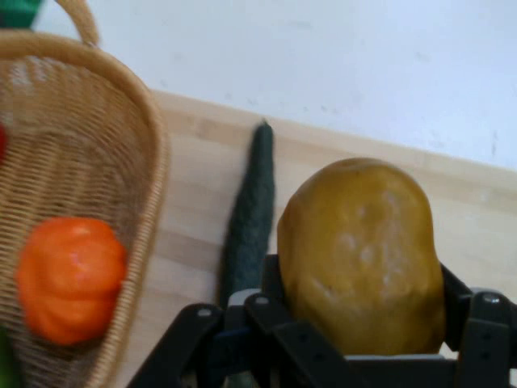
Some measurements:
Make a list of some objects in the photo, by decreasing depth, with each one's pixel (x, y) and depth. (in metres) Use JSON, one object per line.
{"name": "wicker basket", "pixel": [86, 136], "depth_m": 0.430}
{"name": "red vegetable", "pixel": [3, 138], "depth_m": 0.413}
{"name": "green object", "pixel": [245, 248], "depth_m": 0.350}
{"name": "green object", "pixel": [10, 375], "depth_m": 0.317}
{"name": "orange pumpkin", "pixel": [71, 272], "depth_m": 0.296}

